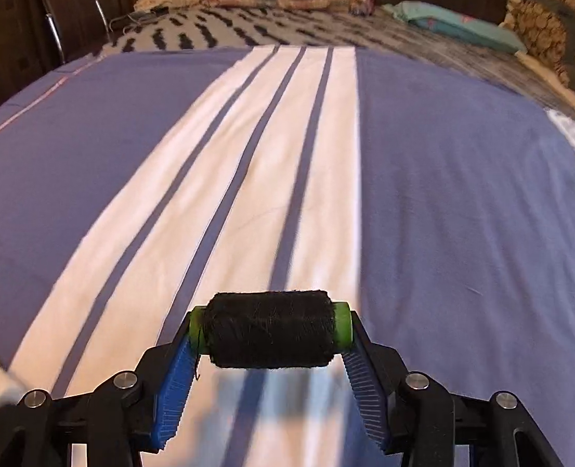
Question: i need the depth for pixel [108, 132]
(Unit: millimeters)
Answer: 322 mm

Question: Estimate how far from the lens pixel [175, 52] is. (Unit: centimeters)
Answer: 58.0 cm

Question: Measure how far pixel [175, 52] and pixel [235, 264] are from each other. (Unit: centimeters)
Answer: 59.7 cm

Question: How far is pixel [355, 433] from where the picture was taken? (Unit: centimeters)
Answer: 12.7 cm

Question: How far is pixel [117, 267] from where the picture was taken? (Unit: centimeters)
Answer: 19.3 cm

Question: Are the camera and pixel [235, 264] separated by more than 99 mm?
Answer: yep

